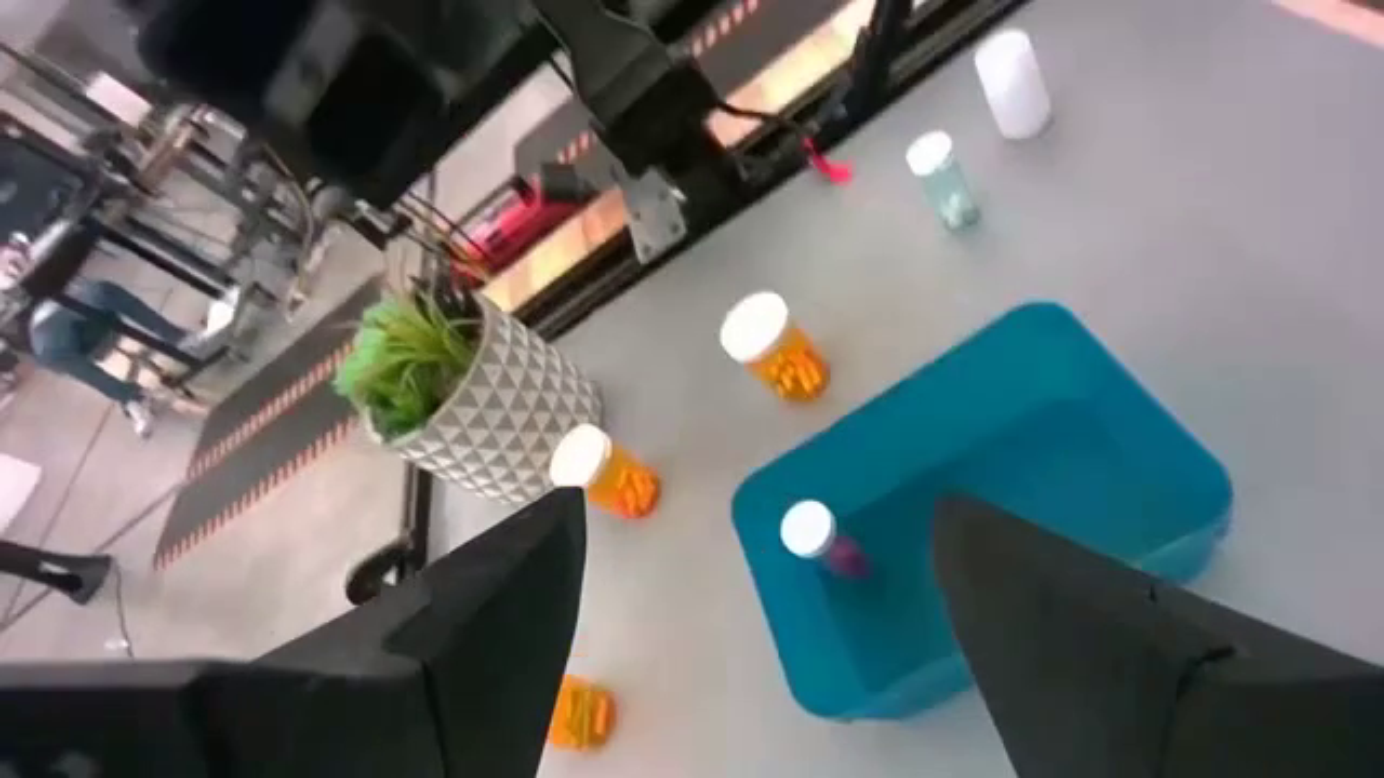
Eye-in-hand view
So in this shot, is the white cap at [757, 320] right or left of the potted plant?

Right

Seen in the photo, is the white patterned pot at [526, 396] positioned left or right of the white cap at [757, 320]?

Left

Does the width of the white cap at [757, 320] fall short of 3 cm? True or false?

False

